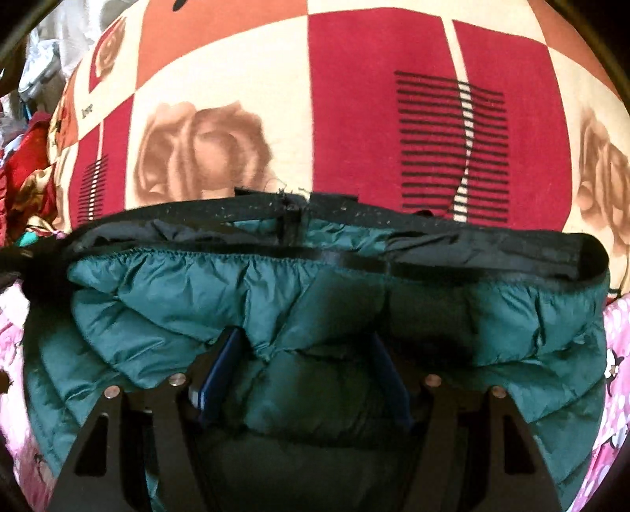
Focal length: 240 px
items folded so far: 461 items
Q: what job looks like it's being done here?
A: handling or folding a garment
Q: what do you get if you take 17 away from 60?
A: 43
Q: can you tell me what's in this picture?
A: two dark gripper hands are at a puffy teal quilted item with black trim, with a rose-patterned red and cream fabric behind it and some pink printed fabric at the sides.
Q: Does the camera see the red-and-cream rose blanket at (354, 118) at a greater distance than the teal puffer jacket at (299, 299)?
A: yep
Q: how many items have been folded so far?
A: 461 items
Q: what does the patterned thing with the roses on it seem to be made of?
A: it looks like soft printed fabric.
